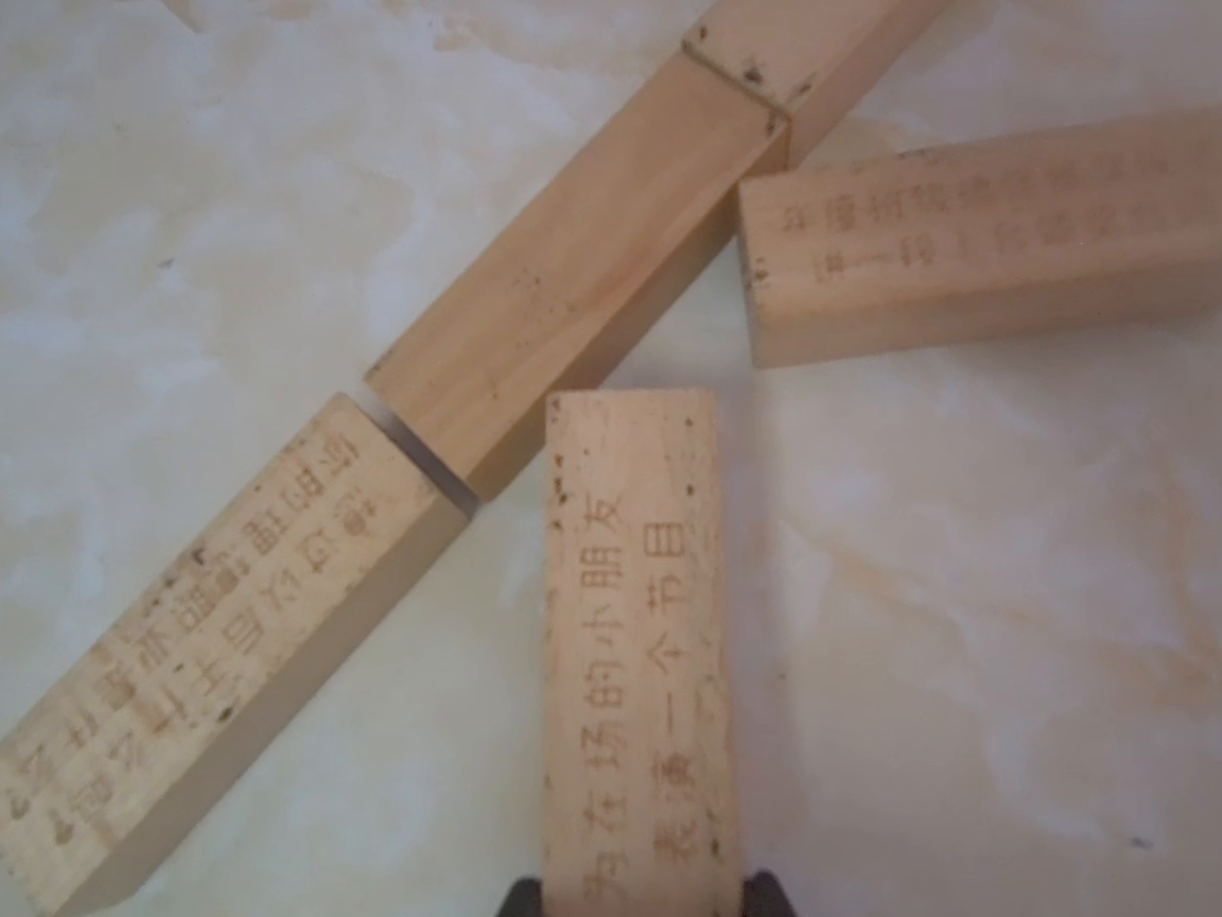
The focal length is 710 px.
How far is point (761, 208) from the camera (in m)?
0.112
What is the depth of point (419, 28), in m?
0.146
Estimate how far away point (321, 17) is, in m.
0.150
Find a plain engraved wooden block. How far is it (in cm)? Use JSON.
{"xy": [638, 646], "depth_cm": 9.3}
